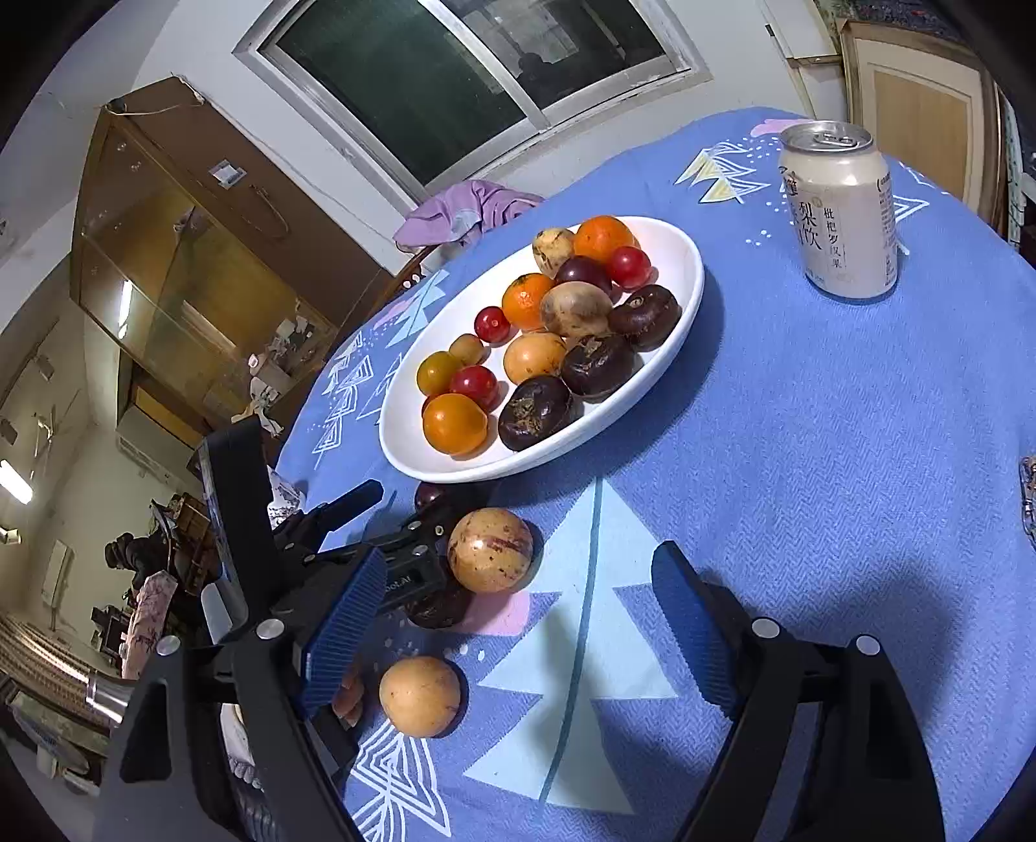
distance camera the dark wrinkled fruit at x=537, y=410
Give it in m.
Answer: 0.203 m
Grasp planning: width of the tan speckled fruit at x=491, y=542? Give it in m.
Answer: 0.041 m
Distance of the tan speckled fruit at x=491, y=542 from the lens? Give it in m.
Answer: 0.183 m
